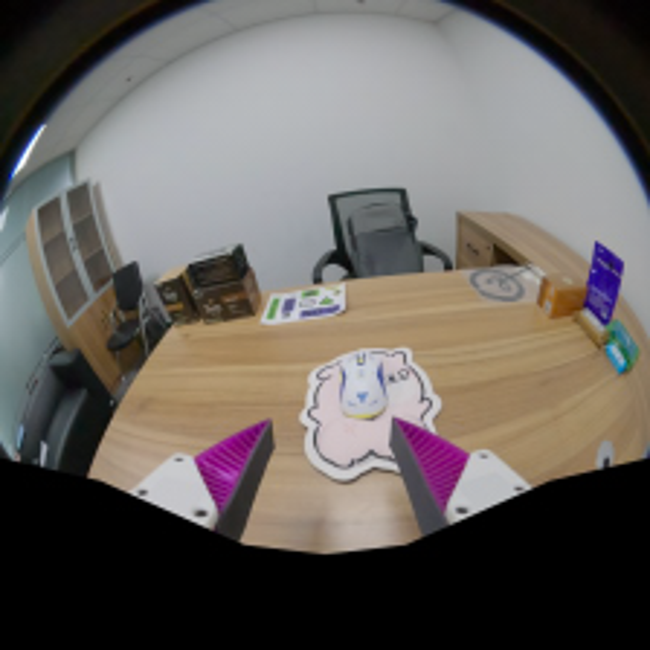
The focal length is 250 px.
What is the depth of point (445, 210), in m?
1.479
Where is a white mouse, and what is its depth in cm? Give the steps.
Pixel: (364, 396)
Endpoints: (343, 384), (384, 384)
Size in the image = 384 - 343 = 41 px
Real size ≈ 5.6 cm
Distance from the camera = focal length · real size / size in the image = 250 · 5.6 / 41 = 34.1 cm
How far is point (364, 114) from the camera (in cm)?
114.9
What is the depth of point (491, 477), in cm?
6.8
